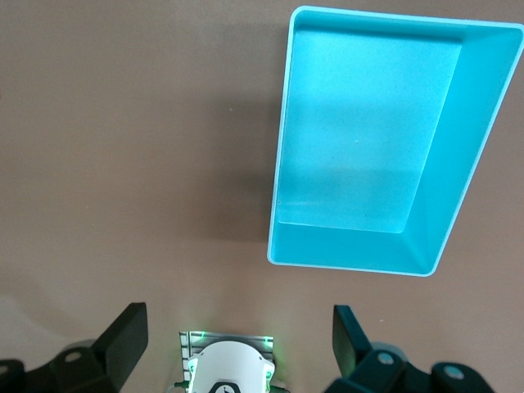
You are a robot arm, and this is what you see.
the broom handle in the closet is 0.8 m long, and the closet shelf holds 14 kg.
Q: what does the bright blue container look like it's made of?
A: it looks like it's made of plastic.
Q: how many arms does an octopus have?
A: eight arms
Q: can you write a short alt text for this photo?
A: an empty bright blue bin sits on a brownish surface, with black gripper fingers at the bottom edge.
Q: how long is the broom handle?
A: the broom handle is 0.8 m long.
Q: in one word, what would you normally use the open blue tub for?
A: storage
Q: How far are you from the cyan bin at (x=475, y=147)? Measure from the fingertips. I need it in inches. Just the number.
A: 14.0
